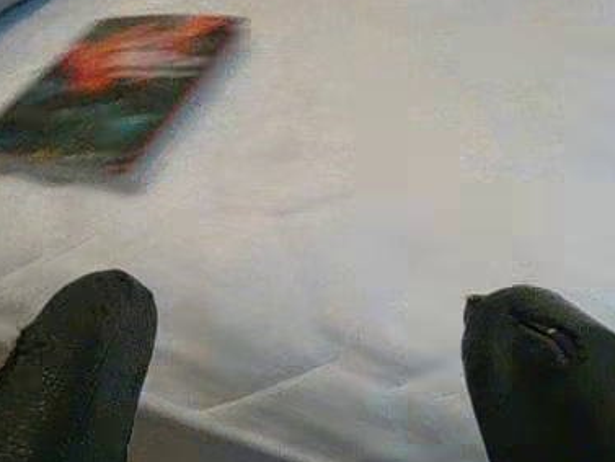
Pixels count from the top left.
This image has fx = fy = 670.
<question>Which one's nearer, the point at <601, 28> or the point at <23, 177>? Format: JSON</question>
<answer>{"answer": "point at <23, 177>"}</answer>
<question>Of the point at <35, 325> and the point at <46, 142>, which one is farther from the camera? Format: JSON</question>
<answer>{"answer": "point at <46, 142>"}</answer>
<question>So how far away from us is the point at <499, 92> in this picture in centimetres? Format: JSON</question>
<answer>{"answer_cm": 49.8}</answer>
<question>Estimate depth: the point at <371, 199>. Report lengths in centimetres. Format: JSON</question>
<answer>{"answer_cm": 41.6}</answer>
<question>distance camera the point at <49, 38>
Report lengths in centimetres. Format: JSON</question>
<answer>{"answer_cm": 60.2}</answer>
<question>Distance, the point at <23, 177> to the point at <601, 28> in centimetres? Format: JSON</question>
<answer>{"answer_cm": 46.0}</answer>
